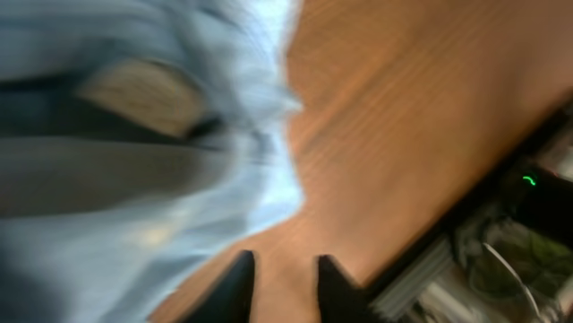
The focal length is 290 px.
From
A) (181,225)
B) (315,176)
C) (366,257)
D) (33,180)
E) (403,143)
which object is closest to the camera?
(33,180)

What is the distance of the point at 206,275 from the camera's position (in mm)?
192

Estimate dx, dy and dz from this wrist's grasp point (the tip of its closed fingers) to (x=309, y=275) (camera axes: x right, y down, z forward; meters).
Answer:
(0.019, 0.062, 0.149)

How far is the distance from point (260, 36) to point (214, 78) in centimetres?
3.1

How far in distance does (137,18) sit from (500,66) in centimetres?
28.9

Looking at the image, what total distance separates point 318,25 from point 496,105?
8.76 inches

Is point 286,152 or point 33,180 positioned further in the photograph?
point 286,152

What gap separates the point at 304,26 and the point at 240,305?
0.454 ft

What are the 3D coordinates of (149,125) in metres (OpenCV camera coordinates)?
(-0.067, -0.018, 0.140)

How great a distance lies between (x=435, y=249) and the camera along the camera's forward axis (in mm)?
306

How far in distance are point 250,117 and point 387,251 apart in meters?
0.210

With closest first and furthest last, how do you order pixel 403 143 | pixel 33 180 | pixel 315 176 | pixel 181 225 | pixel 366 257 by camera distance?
pixel 33 180, pixel 181 225, pixel 315 176, pixel 403 143, pixel 366 257

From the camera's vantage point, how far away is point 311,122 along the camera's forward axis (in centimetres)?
18.2

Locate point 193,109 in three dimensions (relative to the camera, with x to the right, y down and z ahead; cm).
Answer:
(-4.8, -2.6, 14.7)

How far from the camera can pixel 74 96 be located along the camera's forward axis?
123mm

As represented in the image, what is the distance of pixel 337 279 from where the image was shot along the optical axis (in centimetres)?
7.3

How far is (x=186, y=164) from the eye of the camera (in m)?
0.152

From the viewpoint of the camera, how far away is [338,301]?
0.206 feet

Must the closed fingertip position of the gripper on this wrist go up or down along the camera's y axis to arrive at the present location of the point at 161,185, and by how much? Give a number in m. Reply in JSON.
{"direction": "up", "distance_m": 0.022}

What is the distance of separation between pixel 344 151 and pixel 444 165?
13.1 cm

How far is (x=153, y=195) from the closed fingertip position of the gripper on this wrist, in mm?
89

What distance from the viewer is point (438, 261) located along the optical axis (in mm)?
312

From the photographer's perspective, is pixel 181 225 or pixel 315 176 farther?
pixel 315 176

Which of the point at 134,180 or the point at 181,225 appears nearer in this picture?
the point at 134,180

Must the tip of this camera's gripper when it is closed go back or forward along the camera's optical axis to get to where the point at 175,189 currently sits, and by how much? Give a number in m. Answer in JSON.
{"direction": "forward", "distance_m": 0.058}

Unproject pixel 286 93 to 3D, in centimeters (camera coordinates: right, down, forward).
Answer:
(-0.1, -3.9, 16.6)

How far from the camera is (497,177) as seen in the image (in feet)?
1.054
